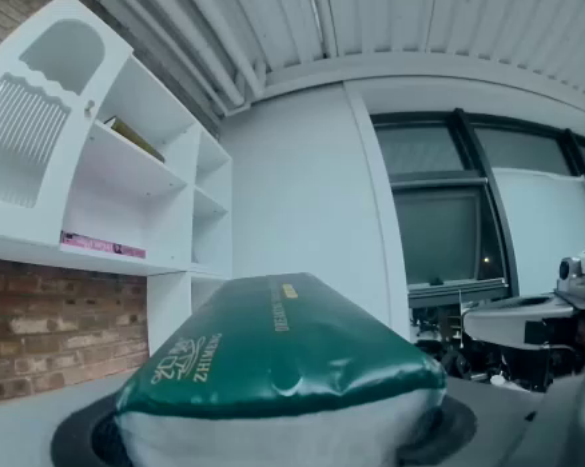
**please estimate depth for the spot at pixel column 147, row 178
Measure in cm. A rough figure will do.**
About 61 cm.

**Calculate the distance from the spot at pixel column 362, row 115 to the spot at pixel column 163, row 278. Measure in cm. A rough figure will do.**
My estimate is 157 cm.

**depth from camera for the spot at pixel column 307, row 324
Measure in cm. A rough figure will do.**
Around 8 cm.

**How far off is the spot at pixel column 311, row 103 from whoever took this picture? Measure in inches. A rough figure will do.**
It's roughly 59 in from the lens.

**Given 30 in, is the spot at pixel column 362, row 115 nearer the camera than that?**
no

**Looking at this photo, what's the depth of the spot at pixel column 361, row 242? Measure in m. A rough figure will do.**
The spot at pixel column 361, row 242 sits about 1.12 m away.

